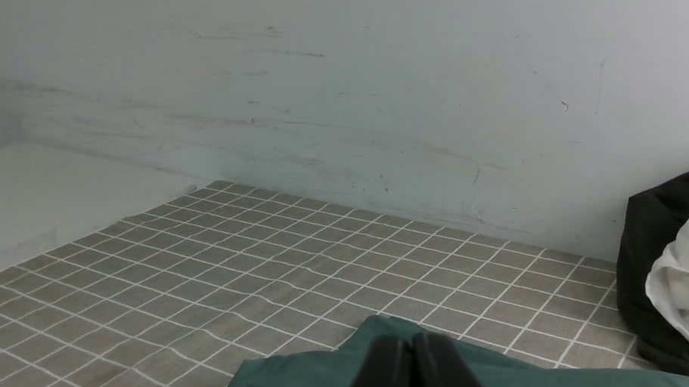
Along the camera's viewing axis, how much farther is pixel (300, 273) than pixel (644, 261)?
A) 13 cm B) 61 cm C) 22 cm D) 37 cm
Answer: A
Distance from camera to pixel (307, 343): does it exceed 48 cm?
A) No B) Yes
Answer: B
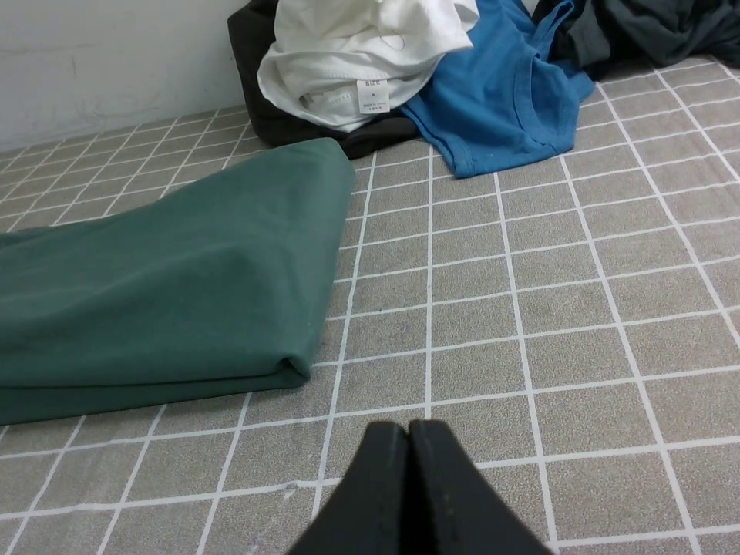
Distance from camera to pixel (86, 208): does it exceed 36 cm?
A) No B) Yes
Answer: B
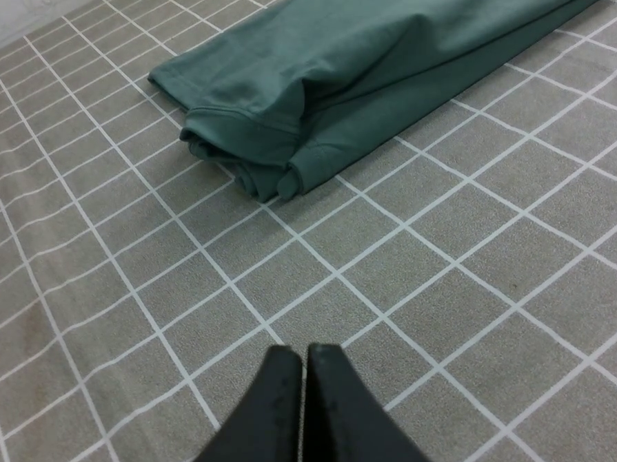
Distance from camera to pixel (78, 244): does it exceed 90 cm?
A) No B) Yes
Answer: A
